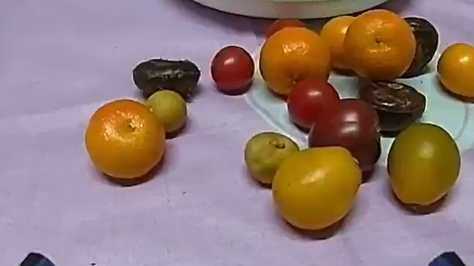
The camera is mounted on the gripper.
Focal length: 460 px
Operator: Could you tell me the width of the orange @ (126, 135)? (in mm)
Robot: About 43 millimetres
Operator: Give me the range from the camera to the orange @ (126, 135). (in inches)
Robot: About 9.0 inches
